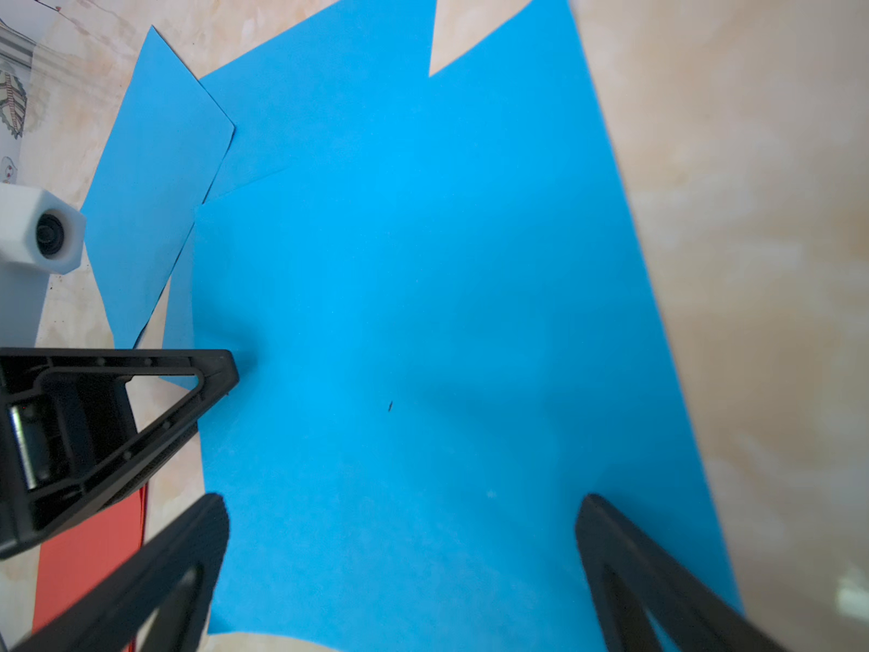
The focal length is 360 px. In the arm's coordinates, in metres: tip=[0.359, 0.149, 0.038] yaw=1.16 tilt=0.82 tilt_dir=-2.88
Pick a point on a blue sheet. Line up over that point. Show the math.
Blue sheet: pixel (422, 279)
Spot straight below the gripper: (451, 497)
Offset right in the image ≈ -0.011 m
Offset up in the image ≈ 0.067 m
Image right, in the arm's axes = (cos(yaw), sin(yaw)) = (cos(1.16), sin(1.16)) = (0.399, 0.917)
Image up, in the arm's axes = (-sin(yaw), cos(yaw)) = (-0.917, 0.399)
Move = offset right · image right + offset up · image up = -0.011 · (0.399, 0.917) + 0.067 · (-0.917, 0.399) = (-0.066, 0.017) m
New position = tip + move = (0.359, 0.149) + (-0.066, 0.017) = (0.293, 0.166) m
Distance to move = √((-0.066)² + 0.017²) = 0.068 m
Lined up before moving (within 0.02 m)? 0.068 ≥ 0.02, so no
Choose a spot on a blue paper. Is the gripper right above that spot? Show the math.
Blue paper: pixel (172, 130)
Spot straight below the gripper: (451, 497)
Offset right in the image ≈ -0.215 m
Offset up in the image ≈ 0.193 m
Image right, in the arm's axes = (cos(yaw), sin(yaw)) = (cos(1.16), sin(1.16)) = (0.399, 0.917)
Image up, in the arm's axes = (-sin(yaw), cos(yaw)) = (-0.917, 0.399)
Move = offset right · image right + offset up · image up = -0.215 · (0.399, 0.917) + 0.193 · (-0.917, 0.399) = (-0.263, -0.120) m
New position = tip + move = (0.359, 0.149) + (-0.263, -0.120) = (0.096, 0.029) m
Distance to move = √((-0.263)² + (-0.120)²) = 0.289 m
Lined up (within 0.02 m)? 0.289 ≥ 0.02, so no
